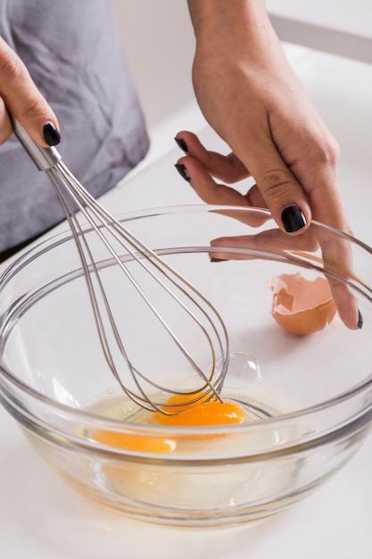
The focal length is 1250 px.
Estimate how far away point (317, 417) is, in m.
0.55
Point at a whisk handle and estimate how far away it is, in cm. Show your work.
Position in the image: (35, 149)
Edge pixels: (11, 119), (53, 166)
Apparent span = sqrt((53 - 11)**2 + (166 - 119)**2) = 63 px
Actual span ~ 3.2 cm
Depth = focal length * actual span / apparent span = 1250 * 3.2 / 63 = 63.5 cm
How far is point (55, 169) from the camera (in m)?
0.64
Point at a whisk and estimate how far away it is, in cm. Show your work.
Position in the image: (154, 282)
Edge pixels: (12, 119), (205, 400)
Apparent span = sqrt((205 - 12)**2 + (400 - 119)**2) = 341 px
Actual span ~ 18.7 cm
Depth = focal length * actual span / apparent span = 1250 * 18.7 / 341 = 68.5 cm
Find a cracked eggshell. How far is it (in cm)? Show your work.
Position in the image: (301, 304)
Edge pixels: (269, 284), (331, 321)
Apparent span = sqrt((331 - 269)**2 + (321 - 284)**2) = 72 px
Actual span ~ 4.0 cm
Depth = focal length * actual span / apparent span = 1250 * 4.0 / 72 = 69.4 cm
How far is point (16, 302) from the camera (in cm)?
66.2
